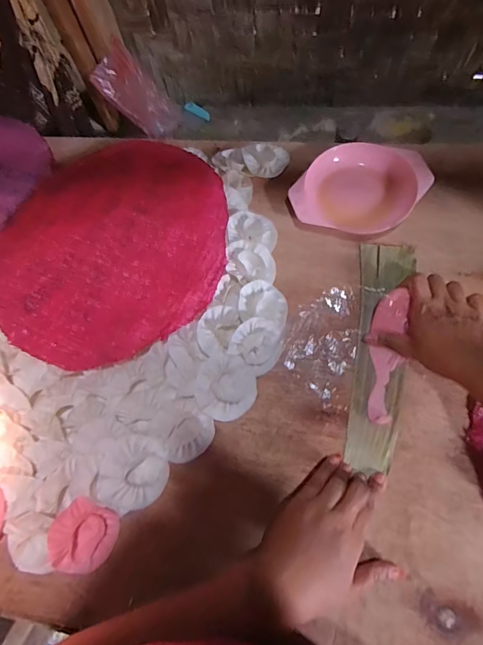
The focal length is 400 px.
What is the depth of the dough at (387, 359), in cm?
47.5
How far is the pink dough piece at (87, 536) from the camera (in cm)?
41.8
